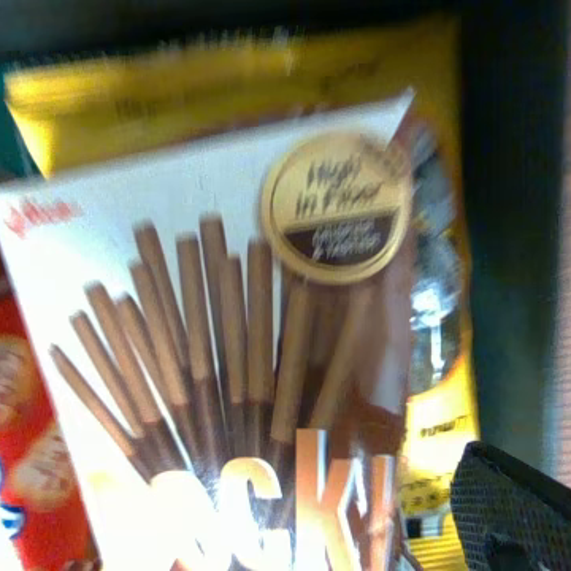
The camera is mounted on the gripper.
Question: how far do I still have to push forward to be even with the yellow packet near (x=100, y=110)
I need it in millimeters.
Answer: Only counting the approach direction, the yellow packet near (x=100, y=110) is forward of the fingertip plane by 48 millimeters.

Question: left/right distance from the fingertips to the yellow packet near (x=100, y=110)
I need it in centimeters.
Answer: Lining my fingers up with the yellow packet near (x=100, y=110) takes a sideways move of 2.4 centimeters to the left.

